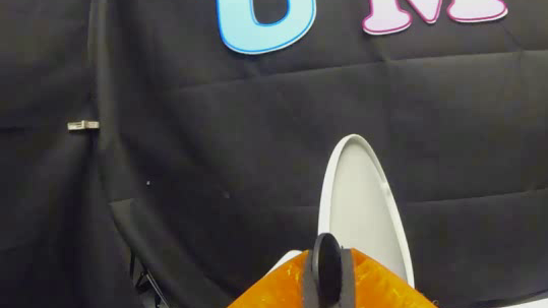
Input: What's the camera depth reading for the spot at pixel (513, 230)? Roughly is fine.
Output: 0.66 m
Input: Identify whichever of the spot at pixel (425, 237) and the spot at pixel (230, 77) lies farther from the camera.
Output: the spot at pixel (230, 77)
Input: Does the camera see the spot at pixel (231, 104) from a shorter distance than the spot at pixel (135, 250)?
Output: yep
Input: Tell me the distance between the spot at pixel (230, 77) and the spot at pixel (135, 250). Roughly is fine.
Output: 0.81 m
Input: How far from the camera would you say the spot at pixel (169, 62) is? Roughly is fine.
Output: 0.95 m
